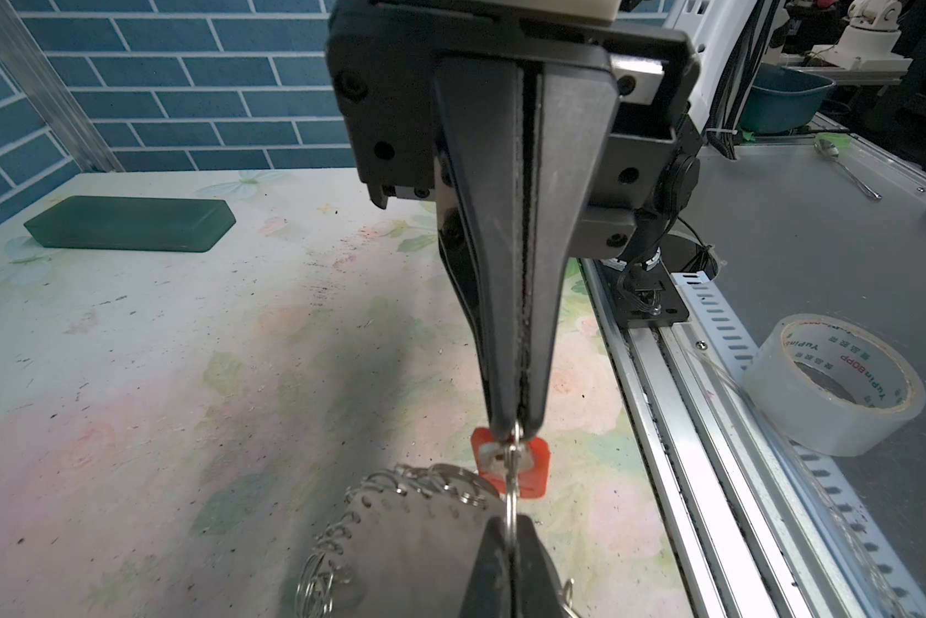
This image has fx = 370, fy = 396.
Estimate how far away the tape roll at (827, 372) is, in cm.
28.8
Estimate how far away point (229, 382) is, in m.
0.310
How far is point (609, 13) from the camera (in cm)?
9.5
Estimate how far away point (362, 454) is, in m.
0.270
